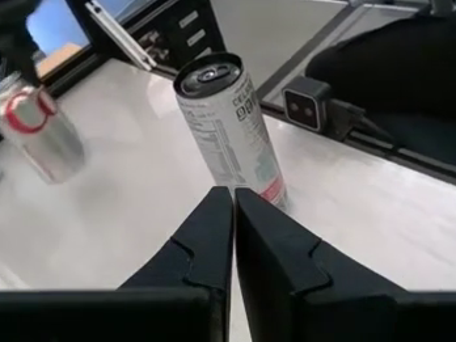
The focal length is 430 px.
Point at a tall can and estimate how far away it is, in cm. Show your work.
Pixel: (32, 121)
Edges: (17, 147), (58, 107)
Span in the image = √((58 − 17)² + (147 − 107)²) = 57 px
Real span ≈ 6.1 cm
Distance from the camera = focal length × real span ÷ span in the image = 430 × 6.1 ÷ 57 = 46.0 cm
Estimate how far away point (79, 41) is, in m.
0.936
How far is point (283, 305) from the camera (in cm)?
6.5
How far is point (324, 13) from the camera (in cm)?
247.9
